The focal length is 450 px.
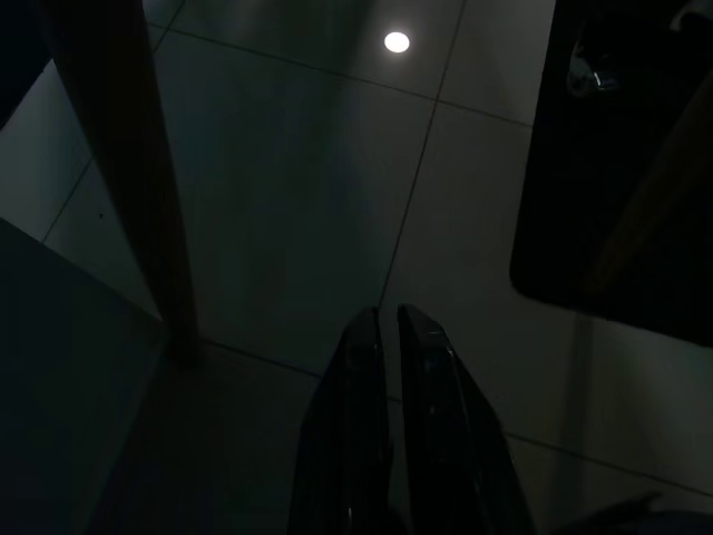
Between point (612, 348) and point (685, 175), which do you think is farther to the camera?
point (612, 348)

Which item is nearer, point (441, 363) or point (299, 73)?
point (441, 363)

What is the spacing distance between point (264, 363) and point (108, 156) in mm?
481

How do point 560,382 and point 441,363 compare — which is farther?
point 560,382

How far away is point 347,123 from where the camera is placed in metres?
0.897

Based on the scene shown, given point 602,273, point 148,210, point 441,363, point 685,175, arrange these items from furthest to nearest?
point 602,273
point 685,175
point 148,210
point 441,363

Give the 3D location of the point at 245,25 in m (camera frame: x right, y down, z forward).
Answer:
(-0.244, -0.541, 0.971)

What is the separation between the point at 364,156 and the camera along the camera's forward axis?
871 mm

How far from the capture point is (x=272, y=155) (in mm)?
861

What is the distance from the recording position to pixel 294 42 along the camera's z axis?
0.961 m

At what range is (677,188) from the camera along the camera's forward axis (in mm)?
514

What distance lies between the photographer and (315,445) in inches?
2.87

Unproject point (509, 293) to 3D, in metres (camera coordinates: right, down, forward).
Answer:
(0.270, 0.040, 0.787)

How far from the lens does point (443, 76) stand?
3.113 feet

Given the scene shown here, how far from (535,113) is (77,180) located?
2.988 ft

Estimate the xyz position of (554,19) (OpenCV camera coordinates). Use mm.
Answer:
(453, -577, 1009)

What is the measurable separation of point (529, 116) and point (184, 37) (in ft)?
2.469

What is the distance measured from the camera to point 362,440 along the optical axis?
2.77 inches

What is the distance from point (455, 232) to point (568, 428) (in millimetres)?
378

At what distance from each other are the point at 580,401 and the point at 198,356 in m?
0.622

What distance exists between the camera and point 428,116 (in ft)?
2.989

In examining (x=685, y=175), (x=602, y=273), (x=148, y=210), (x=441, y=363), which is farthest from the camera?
(x=602, y=273)

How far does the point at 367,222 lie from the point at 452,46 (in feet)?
1.568
